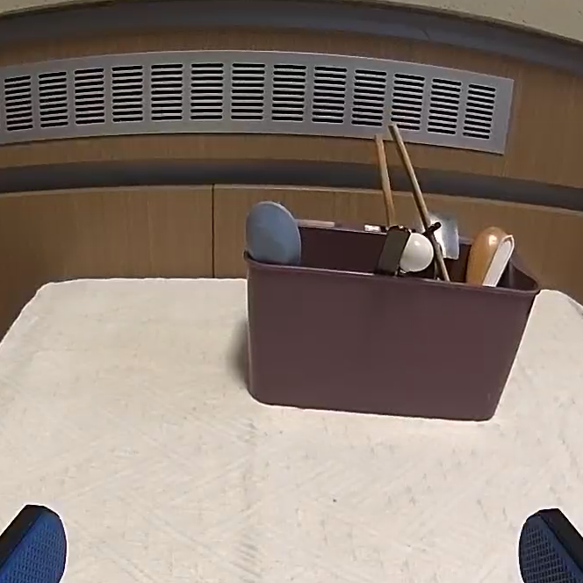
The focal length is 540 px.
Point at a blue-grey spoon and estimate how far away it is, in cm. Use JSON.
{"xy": [275, 233], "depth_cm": 30.5}
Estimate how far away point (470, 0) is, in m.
0.40
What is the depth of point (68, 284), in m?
0.51
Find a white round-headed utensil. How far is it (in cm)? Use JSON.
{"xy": [417, 254], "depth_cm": 30.1}
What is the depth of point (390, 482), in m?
0.32
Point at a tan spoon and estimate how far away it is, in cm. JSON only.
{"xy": [484, 255], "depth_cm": 36.5}
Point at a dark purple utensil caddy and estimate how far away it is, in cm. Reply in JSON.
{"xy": [388, 341], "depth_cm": 33.7}
